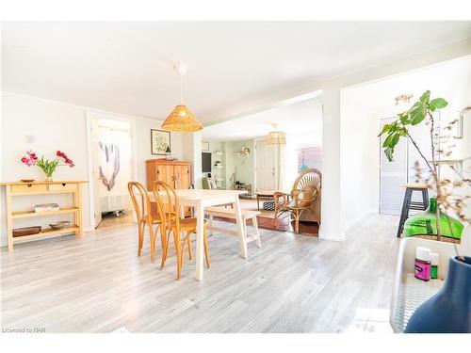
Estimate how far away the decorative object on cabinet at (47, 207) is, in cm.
319.3
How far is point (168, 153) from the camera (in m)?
4.805
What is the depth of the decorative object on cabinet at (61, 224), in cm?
328.5
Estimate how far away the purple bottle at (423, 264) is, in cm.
86.2
